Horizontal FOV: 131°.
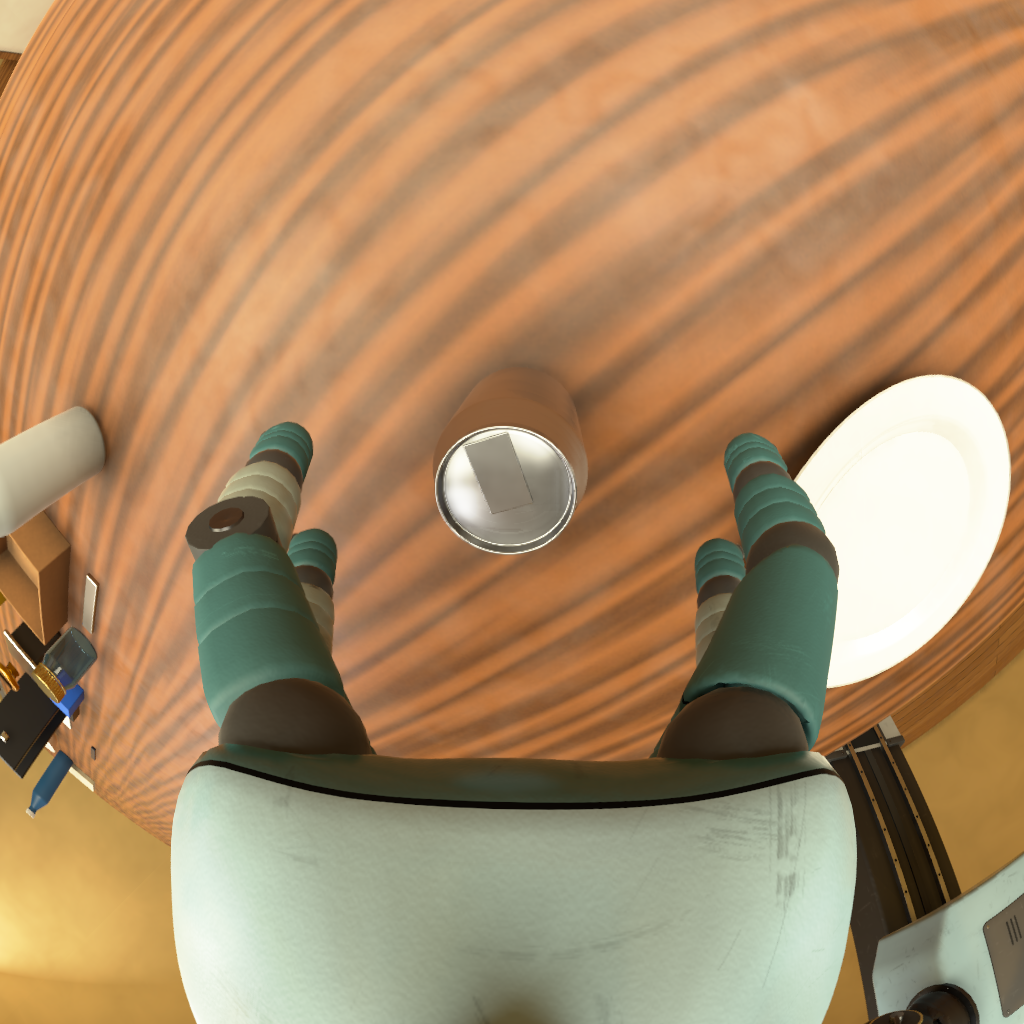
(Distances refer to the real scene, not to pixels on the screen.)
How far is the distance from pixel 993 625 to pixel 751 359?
0.43m

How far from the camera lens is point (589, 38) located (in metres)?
0.12

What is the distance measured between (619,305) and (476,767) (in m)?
0.19

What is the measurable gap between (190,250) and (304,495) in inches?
6.30

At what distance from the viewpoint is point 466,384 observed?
0.664 ft

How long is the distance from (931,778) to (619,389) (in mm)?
3826

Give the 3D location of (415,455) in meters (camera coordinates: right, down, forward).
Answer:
(-0.049, -0.029, 0.221)

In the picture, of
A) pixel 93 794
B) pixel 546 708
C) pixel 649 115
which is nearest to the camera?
pixel 649 115

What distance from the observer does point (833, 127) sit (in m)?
0.12

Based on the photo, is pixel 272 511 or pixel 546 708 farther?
pixel 546 708

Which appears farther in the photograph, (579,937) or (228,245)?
(228,245)

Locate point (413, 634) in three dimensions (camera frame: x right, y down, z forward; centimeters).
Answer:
(-6.4, 8.0, 28.1)

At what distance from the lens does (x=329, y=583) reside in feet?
0.40

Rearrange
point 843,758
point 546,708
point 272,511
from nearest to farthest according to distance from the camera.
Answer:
point 272,511 → point 546,708 → point 843,758

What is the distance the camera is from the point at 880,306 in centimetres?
15.9

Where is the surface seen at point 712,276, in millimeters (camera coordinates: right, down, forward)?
(90, -106, 168)

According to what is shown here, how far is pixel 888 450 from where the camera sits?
19.0 cm

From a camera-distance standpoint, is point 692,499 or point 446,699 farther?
point 446,699

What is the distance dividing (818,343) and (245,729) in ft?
0.82

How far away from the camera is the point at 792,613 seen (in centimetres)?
5.3

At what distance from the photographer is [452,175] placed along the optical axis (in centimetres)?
15.6

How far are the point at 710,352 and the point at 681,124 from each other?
0.362ft

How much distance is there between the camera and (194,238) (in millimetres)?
167
